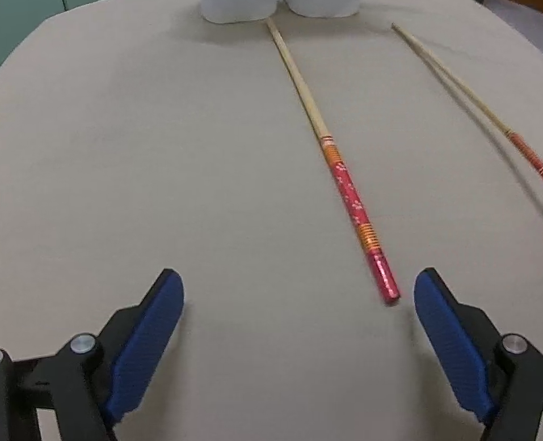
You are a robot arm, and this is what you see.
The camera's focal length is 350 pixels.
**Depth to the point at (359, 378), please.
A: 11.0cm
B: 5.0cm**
A

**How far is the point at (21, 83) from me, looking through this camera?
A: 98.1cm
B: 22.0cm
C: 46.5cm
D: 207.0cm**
B

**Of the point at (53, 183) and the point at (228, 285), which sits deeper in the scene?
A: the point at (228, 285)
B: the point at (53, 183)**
B

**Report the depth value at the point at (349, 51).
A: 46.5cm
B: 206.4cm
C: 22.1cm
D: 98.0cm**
C

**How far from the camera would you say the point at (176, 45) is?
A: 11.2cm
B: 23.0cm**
B

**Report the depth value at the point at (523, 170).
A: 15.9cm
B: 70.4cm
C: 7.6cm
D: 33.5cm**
A

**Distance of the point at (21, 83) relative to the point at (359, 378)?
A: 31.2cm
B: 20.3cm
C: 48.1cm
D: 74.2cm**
A

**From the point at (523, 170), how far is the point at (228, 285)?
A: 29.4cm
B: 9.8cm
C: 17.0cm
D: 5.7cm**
C

